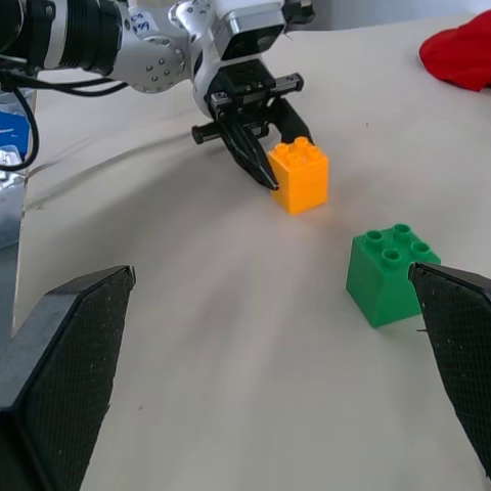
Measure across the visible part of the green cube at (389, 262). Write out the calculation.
Real size ≈ 4.8 cm
Endpoints: (379, 231), (407, 317)
Size in pixels = sqrt((407 - 379)^2 + (317 - 231)^2) = 90 px
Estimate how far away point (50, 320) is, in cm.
6.8
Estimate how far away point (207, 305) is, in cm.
22.9
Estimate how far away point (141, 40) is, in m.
0.313
